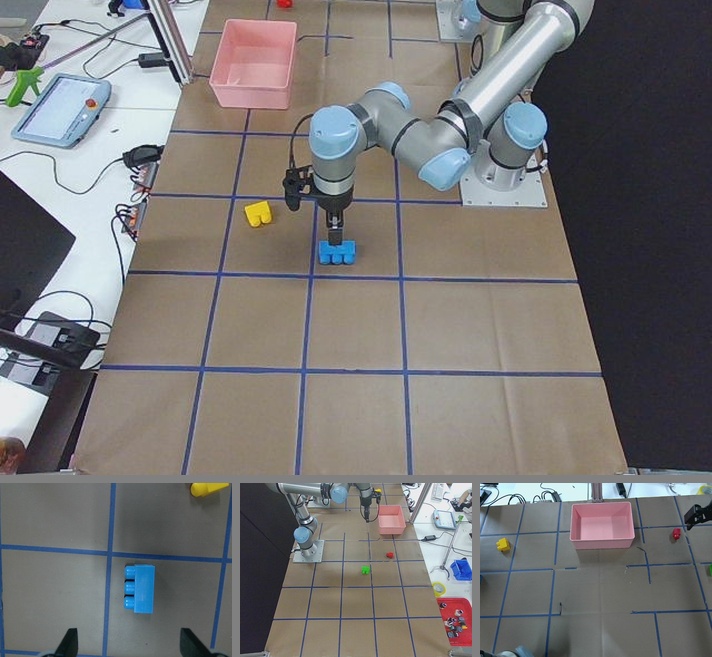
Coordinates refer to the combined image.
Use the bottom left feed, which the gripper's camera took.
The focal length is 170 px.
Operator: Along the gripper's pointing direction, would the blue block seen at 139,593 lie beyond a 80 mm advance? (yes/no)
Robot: yes
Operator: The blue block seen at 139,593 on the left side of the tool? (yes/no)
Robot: no
